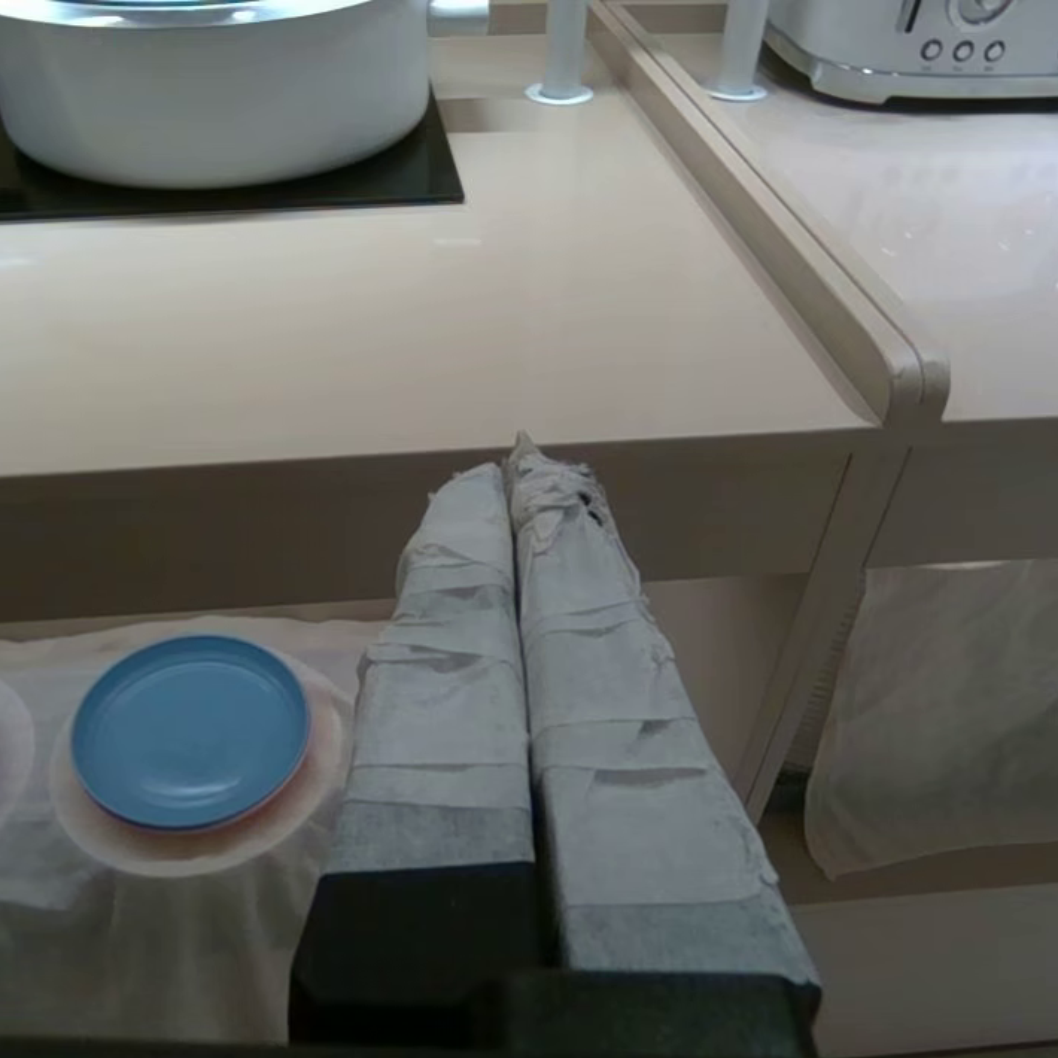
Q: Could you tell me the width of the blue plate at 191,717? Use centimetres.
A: Approx. 19.3 centimetres
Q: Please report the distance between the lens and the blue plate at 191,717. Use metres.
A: Approx. 0.814 metres
